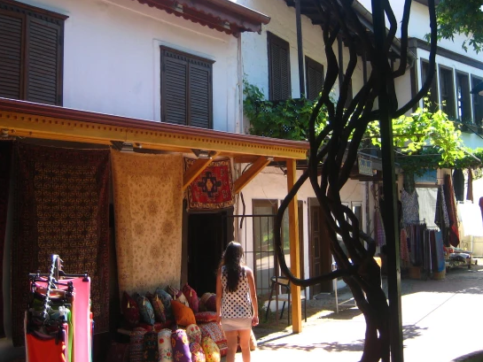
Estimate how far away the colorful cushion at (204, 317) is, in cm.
845.3
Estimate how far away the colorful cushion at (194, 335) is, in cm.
788.7
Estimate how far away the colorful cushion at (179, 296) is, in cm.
833.6
